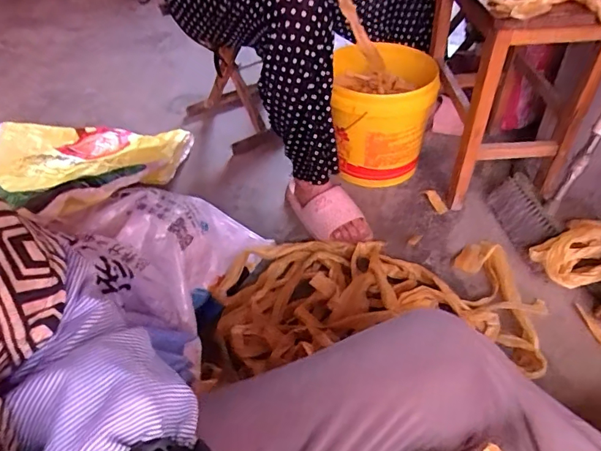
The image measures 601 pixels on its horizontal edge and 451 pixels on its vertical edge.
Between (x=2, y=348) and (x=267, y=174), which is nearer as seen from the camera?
(x=2, y=348)

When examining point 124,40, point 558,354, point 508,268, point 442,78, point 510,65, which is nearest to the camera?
point 558,354

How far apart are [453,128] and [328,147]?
20.72 inches

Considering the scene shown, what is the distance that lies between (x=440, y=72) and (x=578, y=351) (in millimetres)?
614

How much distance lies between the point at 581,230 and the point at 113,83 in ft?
4.440

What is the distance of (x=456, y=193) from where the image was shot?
991 millimetres

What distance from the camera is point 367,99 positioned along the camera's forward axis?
909mm

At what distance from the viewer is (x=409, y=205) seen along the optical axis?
102.6cm

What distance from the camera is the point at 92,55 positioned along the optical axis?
1.597m

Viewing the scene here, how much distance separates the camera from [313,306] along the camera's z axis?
2.609 feet

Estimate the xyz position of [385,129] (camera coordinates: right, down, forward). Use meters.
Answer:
(0.178, -0.200, 0.958)

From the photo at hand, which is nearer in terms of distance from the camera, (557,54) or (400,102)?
(400,102)

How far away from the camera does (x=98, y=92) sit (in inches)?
56.55

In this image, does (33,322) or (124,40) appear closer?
(33,322)

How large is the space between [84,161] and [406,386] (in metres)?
0.923

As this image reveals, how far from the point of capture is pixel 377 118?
938 mm

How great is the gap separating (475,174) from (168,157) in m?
0.688

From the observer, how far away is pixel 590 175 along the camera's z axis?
980mm

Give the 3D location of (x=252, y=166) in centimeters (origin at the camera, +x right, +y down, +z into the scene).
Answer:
(-11.8, -14.6, 114.7)

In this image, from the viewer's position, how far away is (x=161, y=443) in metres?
0.239

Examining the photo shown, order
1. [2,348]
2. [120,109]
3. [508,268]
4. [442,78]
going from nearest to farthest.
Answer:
1. [2,348]
2. [508,268]
3. [442,78]
4. [120,109]

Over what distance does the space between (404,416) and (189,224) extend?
484 millimetres

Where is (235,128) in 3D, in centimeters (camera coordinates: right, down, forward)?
(-16.9, -25.2, 121.9)
